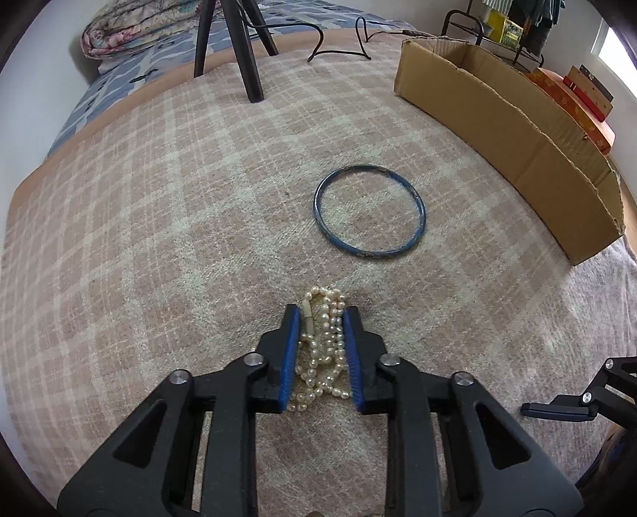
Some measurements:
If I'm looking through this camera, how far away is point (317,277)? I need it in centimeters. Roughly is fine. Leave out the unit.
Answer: 13
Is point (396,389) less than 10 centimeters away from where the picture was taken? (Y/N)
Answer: Y.
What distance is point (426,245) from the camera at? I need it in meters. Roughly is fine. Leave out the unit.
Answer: 0.13
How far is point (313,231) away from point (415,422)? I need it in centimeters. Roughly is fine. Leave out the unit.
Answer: 11
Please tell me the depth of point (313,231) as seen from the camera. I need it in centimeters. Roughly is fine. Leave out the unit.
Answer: 14
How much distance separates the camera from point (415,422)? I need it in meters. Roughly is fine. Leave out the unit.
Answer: 0.05
